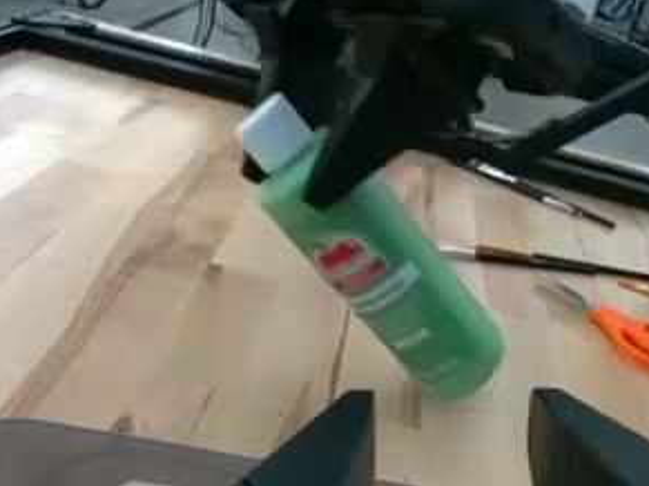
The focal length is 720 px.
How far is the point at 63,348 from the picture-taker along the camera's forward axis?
341mm

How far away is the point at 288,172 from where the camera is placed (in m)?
0.29

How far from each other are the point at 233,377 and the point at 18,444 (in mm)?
98

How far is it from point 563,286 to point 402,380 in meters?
0.20

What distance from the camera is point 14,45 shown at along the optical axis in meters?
0.73

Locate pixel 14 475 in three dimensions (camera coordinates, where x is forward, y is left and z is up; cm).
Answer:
(26.9, 11.3, -8.5)

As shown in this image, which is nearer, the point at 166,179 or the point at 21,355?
the point at 21,355

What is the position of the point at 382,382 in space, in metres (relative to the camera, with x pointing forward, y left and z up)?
(0.365, -0.030, -0.071)

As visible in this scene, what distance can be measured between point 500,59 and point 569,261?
1.000ft

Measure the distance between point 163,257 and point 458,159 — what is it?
382mm

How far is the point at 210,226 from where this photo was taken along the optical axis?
48.3 cm

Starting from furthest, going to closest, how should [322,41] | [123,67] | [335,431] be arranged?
[123,67], [322,41], [335,431]

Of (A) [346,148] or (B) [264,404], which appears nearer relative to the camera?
(A) [346,148]

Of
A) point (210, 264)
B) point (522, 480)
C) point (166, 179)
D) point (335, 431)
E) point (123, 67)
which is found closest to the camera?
point (335, 431)

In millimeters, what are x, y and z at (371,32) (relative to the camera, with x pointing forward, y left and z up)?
(277, -18, 79)

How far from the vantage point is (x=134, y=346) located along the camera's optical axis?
1.159 ft

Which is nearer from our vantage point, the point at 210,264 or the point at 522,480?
the point at 522,480

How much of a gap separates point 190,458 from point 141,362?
2.64 inches

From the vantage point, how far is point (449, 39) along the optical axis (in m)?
0.27

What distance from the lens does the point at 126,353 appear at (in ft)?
1.14

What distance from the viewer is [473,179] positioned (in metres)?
0.69

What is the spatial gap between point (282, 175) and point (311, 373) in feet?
0.37

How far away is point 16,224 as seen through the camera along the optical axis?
0.43m
